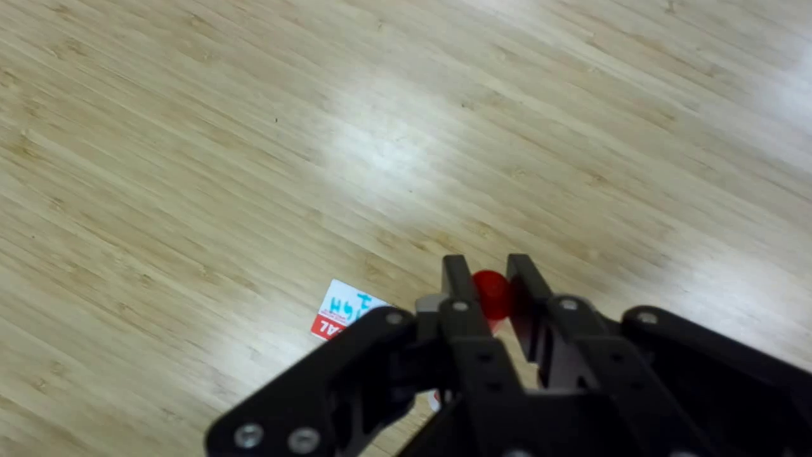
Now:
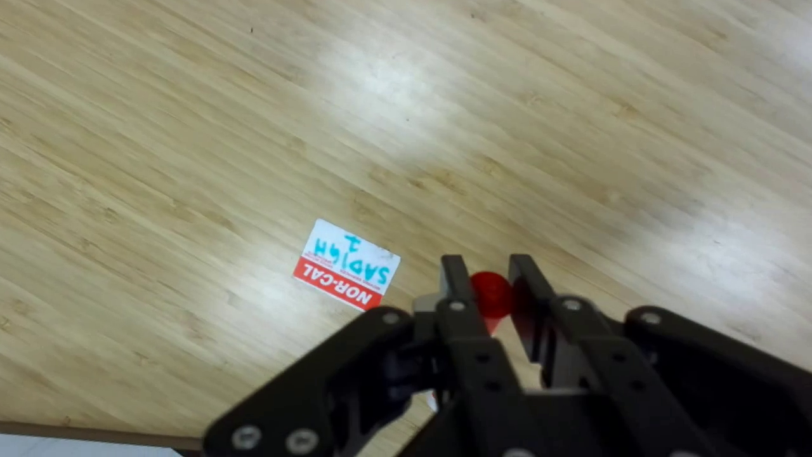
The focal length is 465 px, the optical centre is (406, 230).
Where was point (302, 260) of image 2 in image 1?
[318, 317]
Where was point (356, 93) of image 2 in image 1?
[366, 170]
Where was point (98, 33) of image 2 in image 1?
[144, 125]
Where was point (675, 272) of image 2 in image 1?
hidden
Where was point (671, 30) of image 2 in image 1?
[629, 114]
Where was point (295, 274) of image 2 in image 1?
[313, 330]
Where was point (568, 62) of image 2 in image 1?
[544, 141]
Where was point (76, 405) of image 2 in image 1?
out of view
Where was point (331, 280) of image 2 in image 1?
hidden
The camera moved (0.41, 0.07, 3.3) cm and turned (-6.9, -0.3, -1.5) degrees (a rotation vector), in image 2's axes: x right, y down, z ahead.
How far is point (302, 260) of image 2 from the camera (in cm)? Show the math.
In image 1: (318, 317)
Lens distortion: small
With the camera's turn undone = (318, 317) rotated by (6.9, 0.3, 1.5) degrees = (320, 258)
Parallax in x = 320 - 302 = 18 px
Pixels from centre = 320 - 406 = -86 px
Depth = (focal length · move right - pixels from centre · move ahead) / parallax = (465 · 0.41 - (-86) · 3.3) / 18 = (190.65 - (-283.8)) / 18 = 474.45 / 18 = 26.4 cm
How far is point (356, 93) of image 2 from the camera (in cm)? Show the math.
In image 1: (366, 170)
Lens distortion: small
With the camera's turn undone = (366, 170) rotated by (6.9, 0.3, 1.5) degrees = (370, 111)
Parallax in y = 111 - 93 = 18 px
Pixels from centre = 111 - 230 = -119 px
Depth = (focal length · move down - pixels from centre · move ahead) / parallax = (465 · 0.07 - (-119) · 3.3) / 18 = (32.55 - (-392.7)) / 18 = 425.25 / 18 = 23.6 cm
